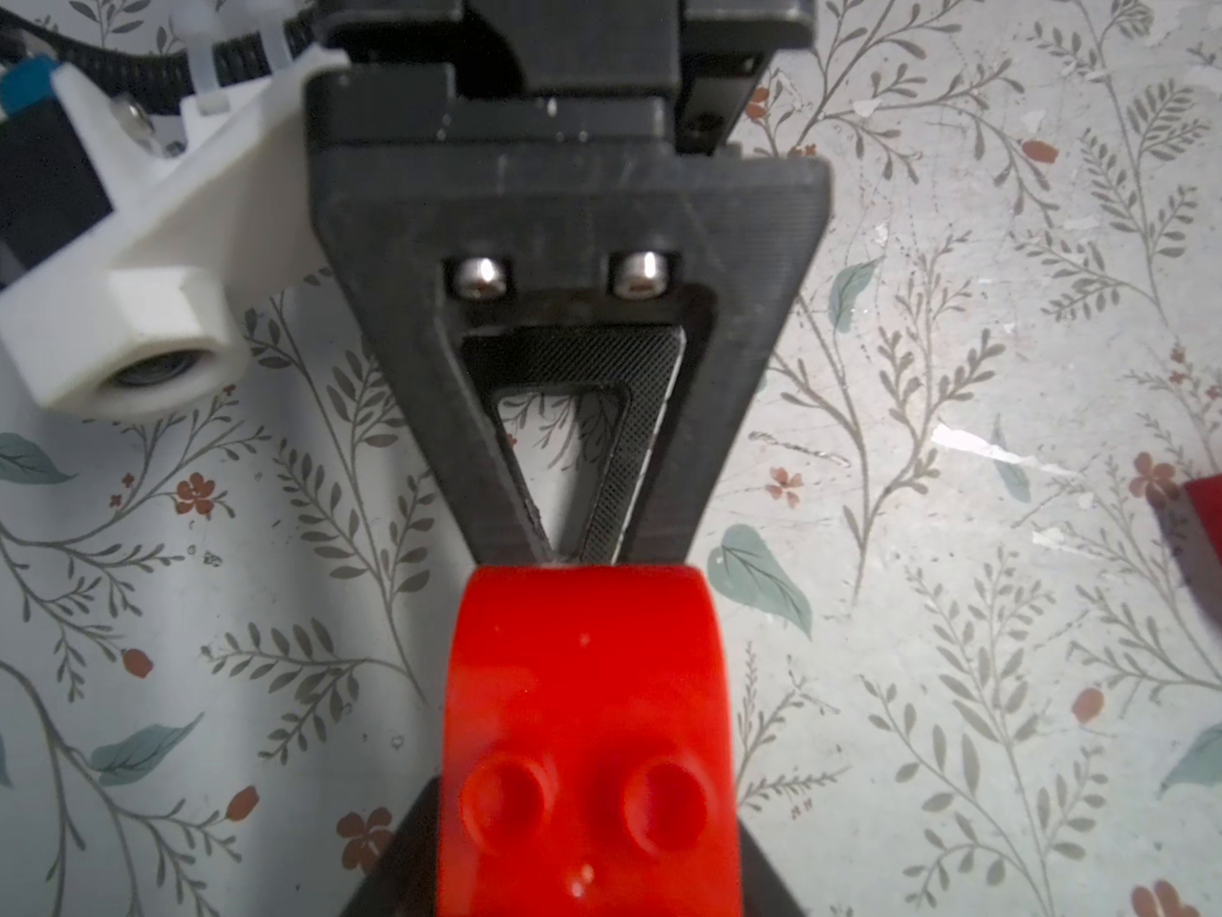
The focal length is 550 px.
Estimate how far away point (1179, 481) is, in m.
0.155
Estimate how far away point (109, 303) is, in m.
0.095
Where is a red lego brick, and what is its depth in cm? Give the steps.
Pixel: (590, 828)
Opposite edges: (443, 775), (731, 775)
Span in the image = 731 - 443 = 288 px
Real span ≈ 3.3 cm
Distance = focal length × real span / span in the image = 550 × 3.3 / 288 = 6.3 cm
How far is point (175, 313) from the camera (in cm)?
10.0
